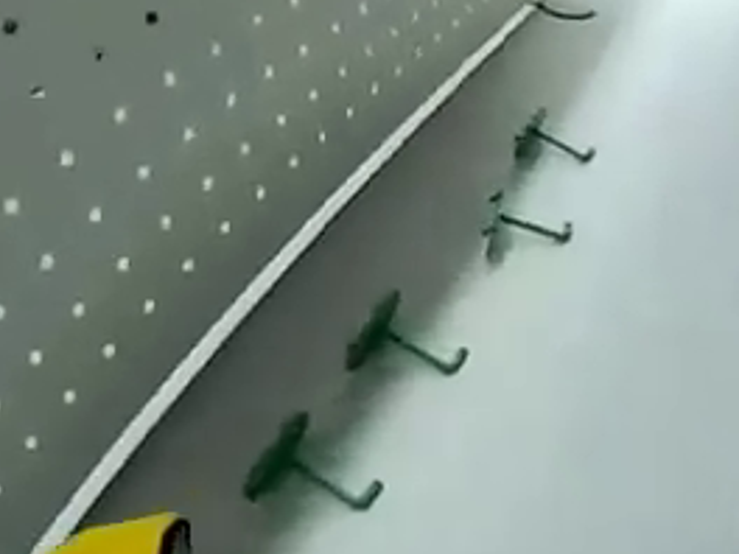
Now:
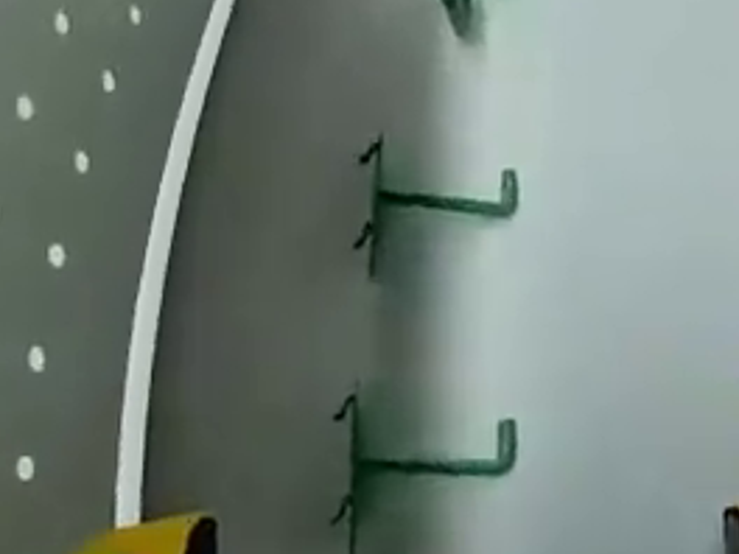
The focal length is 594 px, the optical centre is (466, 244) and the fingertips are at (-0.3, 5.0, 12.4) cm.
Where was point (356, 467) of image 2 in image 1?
[284, 461]
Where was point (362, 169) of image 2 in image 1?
[382, 304]
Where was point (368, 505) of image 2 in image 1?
[277, 482]
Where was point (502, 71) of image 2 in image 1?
[505, 291]
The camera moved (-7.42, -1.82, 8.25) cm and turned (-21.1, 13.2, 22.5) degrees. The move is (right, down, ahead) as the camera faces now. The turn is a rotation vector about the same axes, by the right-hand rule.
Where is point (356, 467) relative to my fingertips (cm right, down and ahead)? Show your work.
Match in image 1: (284, 461)
Lens distortion: significant, but it mostly cancels in the depth
Corrected for the turn = (284, 461) rotated by (21.1, -13.2, -22.5) degrees = (205, 325)
Parallax in x = 205 - 356 = -151 px
Pixels from centre = 205 - 466 = -261 px
Depth = (focal length * move right - pixels from centre * move ahead) / parallax = (594 * (-7.42) - (-261) * 8.25) / (-151) = (-4407.48 - (-2153.25)) / (-151) = -2254.23 / (-151) = 14.9 cm
Right of the camera ≈ -3.0 cm
Down from the camera ≈ 6.0 cm
Offset = (right, down, depth) - fingertips = (-3.0, 6.0, 14.9) - (-0.3, 5.0, 12.4) = (-2.7, 1.0, 2.5) cm
Would the fingertips close on that exact spot? no
